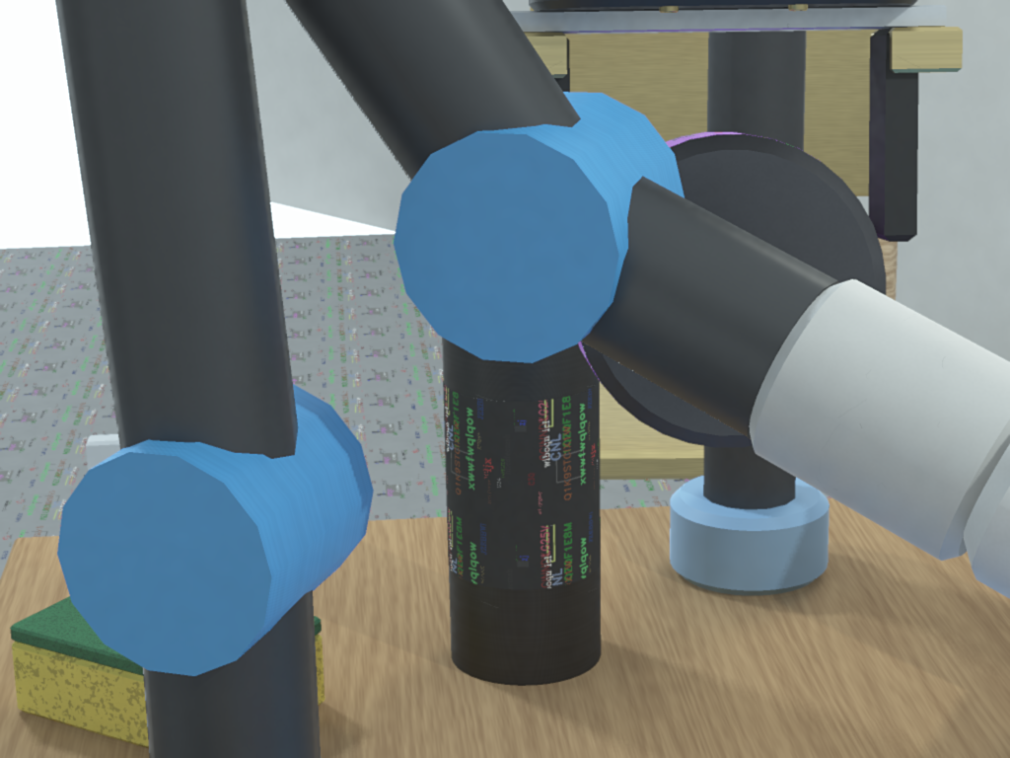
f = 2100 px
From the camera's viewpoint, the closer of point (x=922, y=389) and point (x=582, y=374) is point (x=922, y=389).
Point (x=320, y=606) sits 35.1 inches from the camera.
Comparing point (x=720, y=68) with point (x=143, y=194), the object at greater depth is point (x=720, y=68).
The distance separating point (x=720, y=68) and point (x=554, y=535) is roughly 8.2 inches.
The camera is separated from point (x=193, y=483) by 18.3 inches.
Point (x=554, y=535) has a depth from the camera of 31.4 inches.
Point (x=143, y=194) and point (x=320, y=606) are 17.9 inches apart.
